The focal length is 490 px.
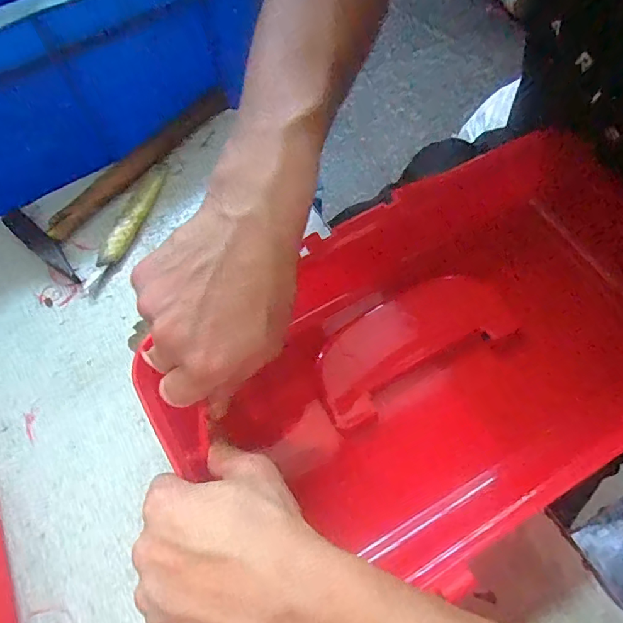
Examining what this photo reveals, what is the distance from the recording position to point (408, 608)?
0.196 m

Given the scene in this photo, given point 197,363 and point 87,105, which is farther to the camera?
point 87,105

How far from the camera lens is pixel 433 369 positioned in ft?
1.207

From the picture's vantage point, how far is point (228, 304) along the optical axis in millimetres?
244

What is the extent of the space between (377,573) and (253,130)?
226mm

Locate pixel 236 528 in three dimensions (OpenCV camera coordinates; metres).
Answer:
(-0.034, 0.100, 0.225)

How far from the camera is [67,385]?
37.1 cm

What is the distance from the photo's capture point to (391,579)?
0.207m

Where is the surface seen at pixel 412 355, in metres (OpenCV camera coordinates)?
(0.077, 0.033, 0.372)

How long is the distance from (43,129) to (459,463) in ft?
1.472

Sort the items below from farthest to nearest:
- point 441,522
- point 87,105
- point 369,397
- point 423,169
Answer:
point 423,169, point 87,105, point 369,397, point 441,522

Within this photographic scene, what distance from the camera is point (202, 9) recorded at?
42.5 cm

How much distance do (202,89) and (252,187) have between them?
0.307m

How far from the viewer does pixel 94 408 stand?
362 mm

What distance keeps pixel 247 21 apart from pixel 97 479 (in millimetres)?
423

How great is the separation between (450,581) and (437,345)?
17.2 cm

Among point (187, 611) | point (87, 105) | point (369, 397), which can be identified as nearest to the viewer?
point (187, 611)

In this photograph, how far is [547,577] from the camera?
0.306 metres

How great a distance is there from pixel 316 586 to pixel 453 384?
200 mm

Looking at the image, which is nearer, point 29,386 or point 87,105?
point 29,386

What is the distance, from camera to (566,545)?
1.031ft

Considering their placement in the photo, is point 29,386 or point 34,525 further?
point 29,386

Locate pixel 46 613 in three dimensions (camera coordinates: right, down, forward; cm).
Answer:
(-16.6, 19.0, 30.8)
